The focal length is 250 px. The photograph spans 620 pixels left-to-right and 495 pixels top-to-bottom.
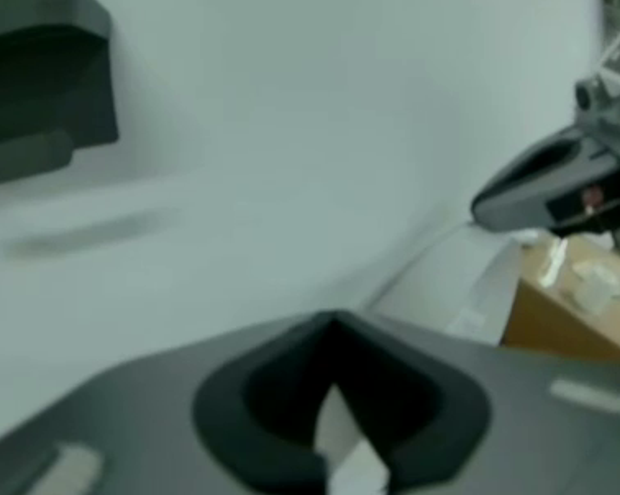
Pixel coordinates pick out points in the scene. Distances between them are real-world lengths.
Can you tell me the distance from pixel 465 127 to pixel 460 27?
18.0 centimetres

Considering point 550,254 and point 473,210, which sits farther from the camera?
point 550,254

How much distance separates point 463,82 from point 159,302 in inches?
20.82

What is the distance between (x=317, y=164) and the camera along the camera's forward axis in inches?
10.27

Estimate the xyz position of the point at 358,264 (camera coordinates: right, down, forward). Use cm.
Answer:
(8.1, 3.0, 41.7)

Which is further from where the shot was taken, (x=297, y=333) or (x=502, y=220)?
(x=502, y=220)

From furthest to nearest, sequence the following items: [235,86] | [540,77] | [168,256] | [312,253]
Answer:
[540,77] > [312,253] > [168,256] > [235,86]

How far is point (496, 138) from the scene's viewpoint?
45.5 centimetres

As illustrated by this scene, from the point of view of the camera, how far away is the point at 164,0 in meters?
0.108

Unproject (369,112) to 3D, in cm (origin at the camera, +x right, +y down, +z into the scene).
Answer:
(6.9, -15.5, 25.0)

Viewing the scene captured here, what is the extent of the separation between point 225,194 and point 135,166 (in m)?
0.085

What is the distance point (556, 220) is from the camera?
0.112m

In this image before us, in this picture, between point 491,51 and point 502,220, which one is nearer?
point 502,220

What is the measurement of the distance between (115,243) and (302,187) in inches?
7.78

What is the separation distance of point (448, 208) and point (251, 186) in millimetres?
443

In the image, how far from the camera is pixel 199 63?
149mm

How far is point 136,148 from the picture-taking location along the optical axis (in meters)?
0.167

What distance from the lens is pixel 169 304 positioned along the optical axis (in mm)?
272

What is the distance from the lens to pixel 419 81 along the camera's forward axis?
25.5cm

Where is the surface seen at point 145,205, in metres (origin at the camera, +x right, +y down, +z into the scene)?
(-0.147, -0.032, 0.198)

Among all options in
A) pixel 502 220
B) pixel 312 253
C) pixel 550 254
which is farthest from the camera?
pixel 550 254

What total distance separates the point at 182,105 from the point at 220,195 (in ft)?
0.295

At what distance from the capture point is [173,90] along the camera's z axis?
6.05 inches
